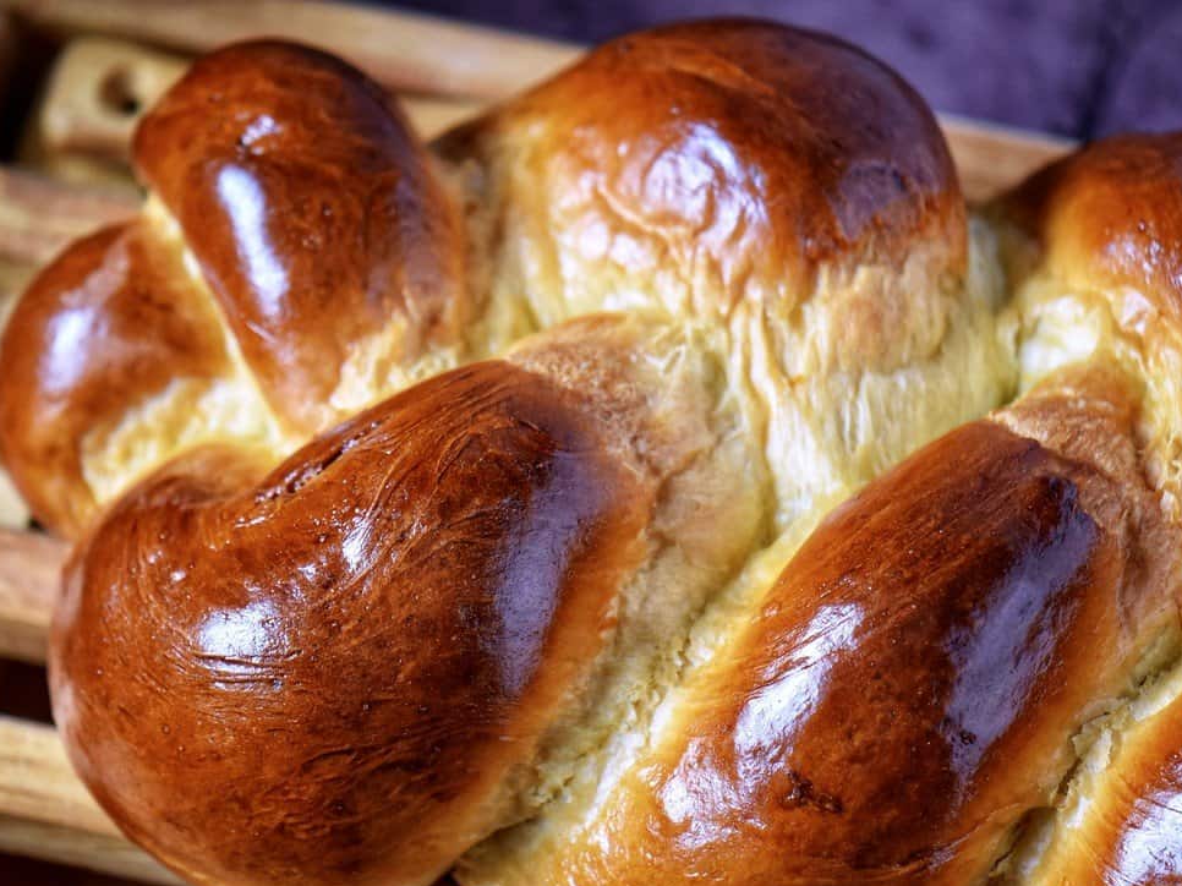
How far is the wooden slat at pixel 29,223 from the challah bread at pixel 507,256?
4 inches.
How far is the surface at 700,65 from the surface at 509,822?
5 inches.
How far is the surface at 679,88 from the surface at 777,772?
4 inches.
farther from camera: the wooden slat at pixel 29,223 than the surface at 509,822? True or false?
True.
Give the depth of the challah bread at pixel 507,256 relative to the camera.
15 inches.
